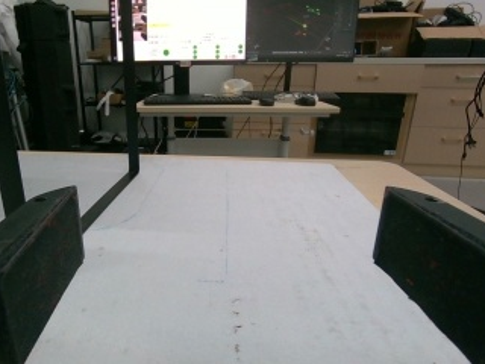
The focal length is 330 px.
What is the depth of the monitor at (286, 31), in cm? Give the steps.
Actual span ≈ 45.8 cm
Edges: (247, 31), (355, 31)
Apparent span = 355 - 247 = 108 px
Depth = focal length * actual span / apparent span = 330 * 45.8 / 108 = 139.9 cm
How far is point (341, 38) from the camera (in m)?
1.412
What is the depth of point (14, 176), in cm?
15.5
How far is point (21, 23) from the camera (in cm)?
212.4
